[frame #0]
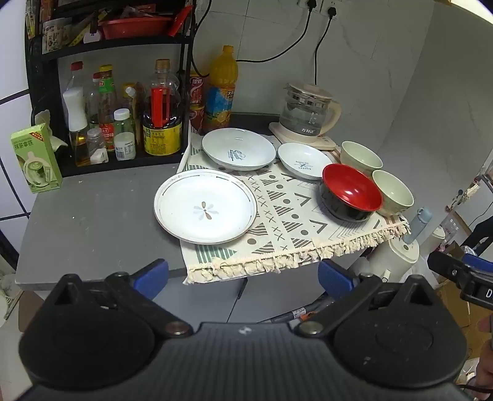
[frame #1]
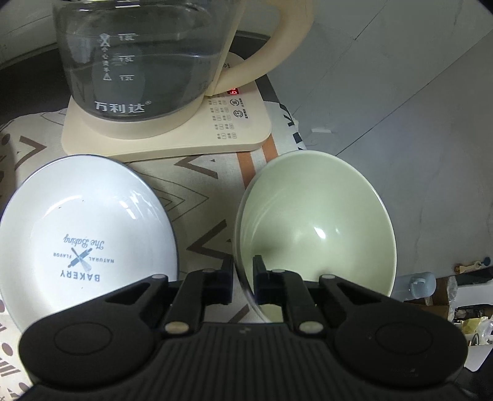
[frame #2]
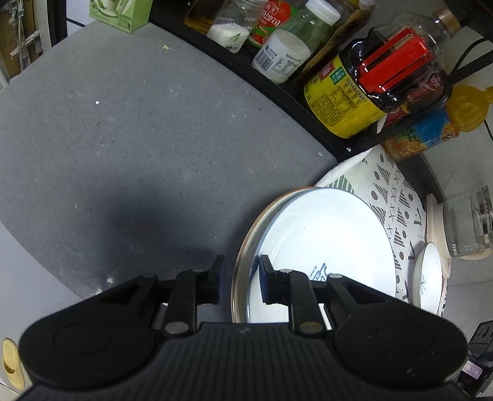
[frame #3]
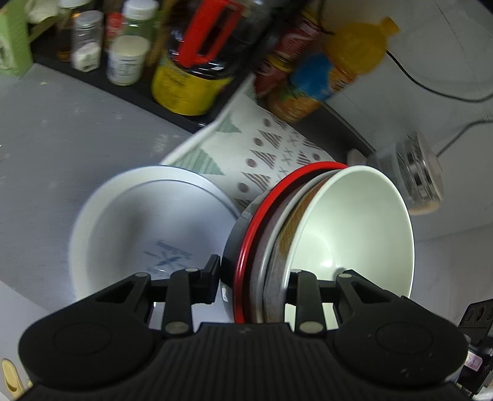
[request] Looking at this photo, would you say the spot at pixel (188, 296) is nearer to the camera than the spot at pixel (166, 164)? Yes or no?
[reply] Yes.
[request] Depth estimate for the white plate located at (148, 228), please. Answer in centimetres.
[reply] Roughly 24.7 cm.
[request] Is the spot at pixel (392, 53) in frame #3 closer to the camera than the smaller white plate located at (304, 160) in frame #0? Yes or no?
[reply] Yes.
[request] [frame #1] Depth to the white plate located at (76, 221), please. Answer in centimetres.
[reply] Roughly 16.5 cm.
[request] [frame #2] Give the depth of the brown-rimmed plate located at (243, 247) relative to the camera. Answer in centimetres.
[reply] Roughly 16.4 cm.
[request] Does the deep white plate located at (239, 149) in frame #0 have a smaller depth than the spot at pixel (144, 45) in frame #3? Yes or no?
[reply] No.
